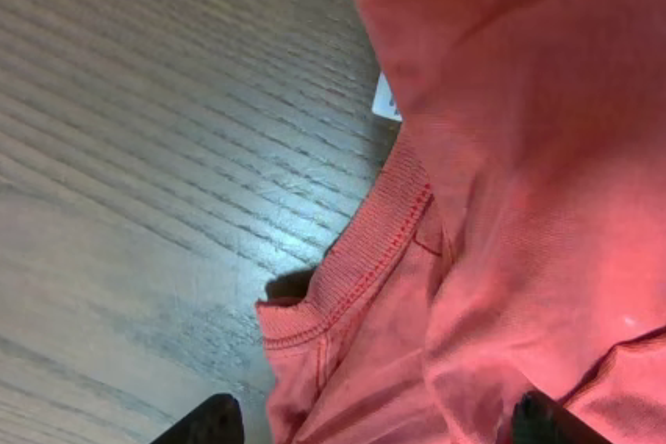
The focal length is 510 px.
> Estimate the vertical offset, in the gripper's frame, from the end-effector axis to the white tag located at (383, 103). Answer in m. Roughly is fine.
The gripper should go 0.04m up.
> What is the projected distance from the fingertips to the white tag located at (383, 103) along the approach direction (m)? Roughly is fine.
It's 0.09m.
